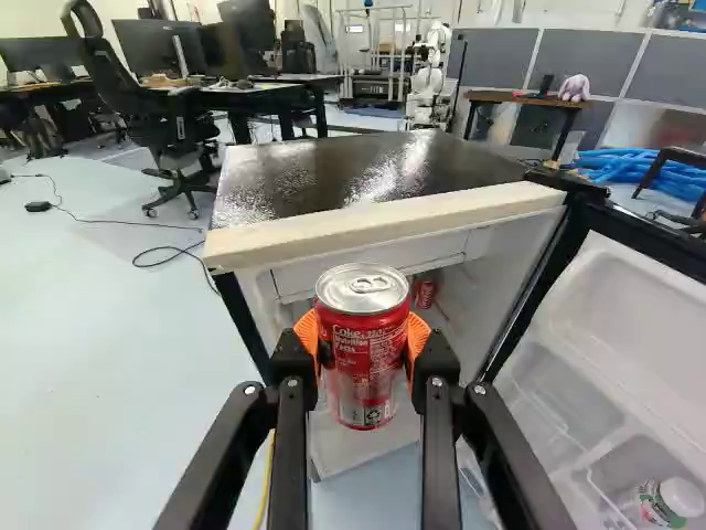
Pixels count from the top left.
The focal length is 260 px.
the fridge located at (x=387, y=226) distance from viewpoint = 277 millimeters.
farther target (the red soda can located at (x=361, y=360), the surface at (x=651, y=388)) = The surface at (x=651, y=388).
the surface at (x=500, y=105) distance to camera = 2876 millimeters.
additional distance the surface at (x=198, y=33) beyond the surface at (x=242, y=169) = 1508 millimeters.
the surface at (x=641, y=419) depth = 291 millimeters.
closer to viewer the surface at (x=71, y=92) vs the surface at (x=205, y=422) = The surface at (x=205, y=422).
